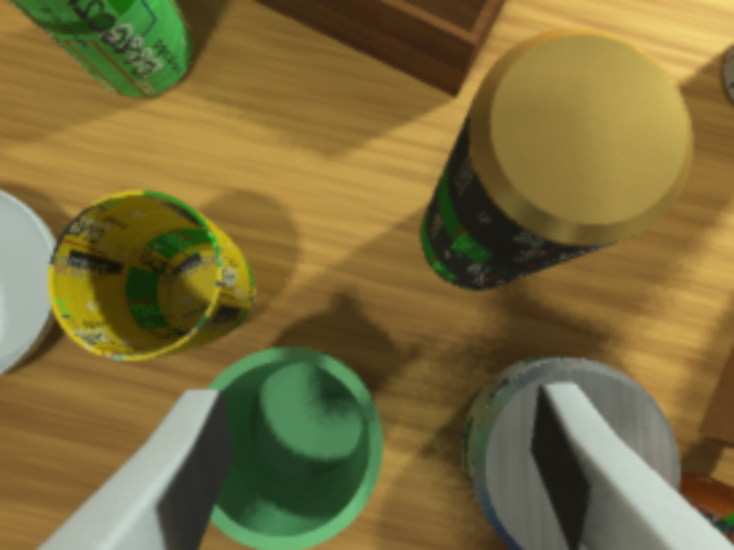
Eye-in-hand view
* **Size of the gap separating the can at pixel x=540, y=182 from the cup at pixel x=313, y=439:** 0.06 m
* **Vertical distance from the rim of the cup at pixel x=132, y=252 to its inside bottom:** 0.07 m
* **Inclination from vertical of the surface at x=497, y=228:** 0°
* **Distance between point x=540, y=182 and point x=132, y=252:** 0.16 m
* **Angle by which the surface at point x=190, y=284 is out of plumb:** 90°
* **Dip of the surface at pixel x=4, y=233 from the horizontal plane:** 1°
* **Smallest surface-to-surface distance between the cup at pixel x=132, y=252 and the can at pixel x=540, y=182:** 0.07 m
